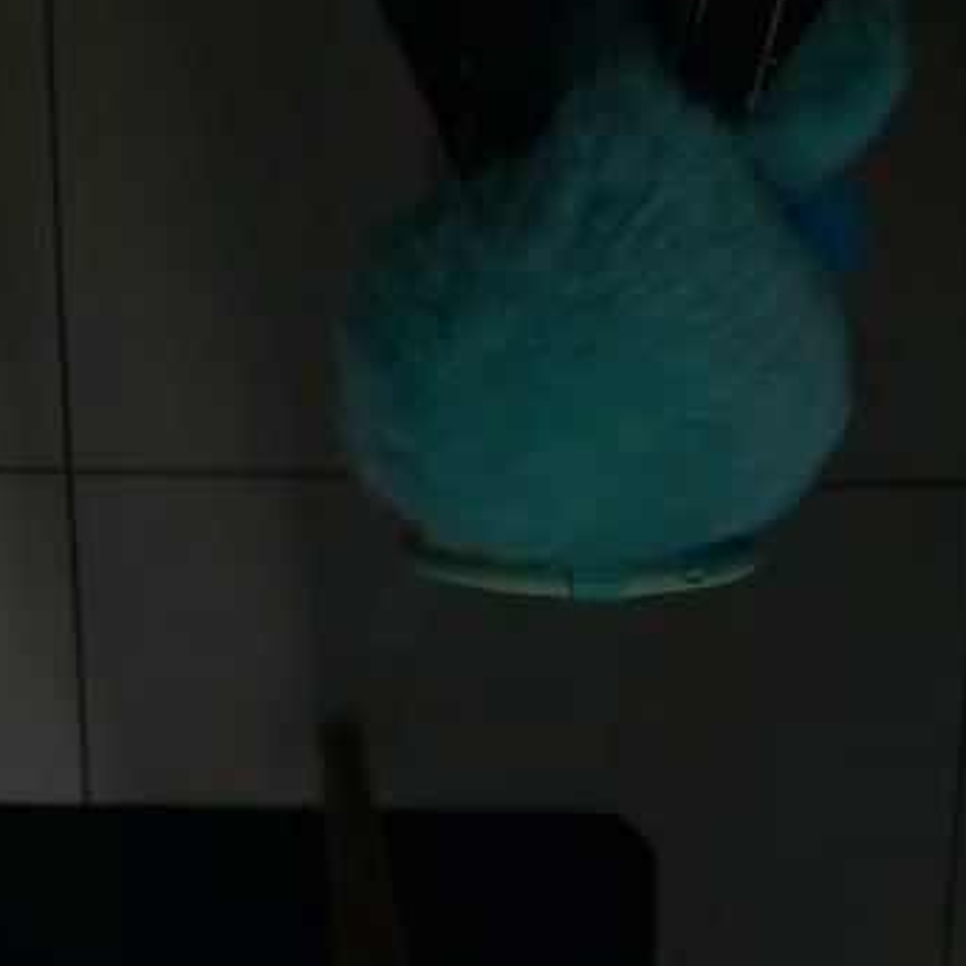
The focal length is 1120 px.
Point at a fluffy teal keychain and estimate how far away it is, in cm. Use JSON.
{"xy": [591, 343], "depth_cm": 9.2}
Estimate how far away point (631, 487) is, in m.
0.105
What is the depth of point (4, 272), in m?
0.747
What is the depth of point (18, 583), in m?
0.795
